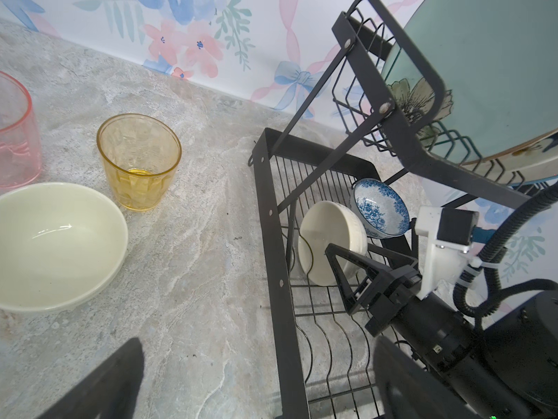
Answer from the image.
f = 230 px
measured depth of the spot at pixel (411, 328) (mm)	255
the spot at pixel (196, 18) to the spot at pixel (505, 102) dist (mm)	459
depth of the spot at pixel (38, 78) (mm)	313
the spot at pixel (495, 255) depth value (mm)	224
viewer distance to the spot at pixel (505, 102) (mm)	217
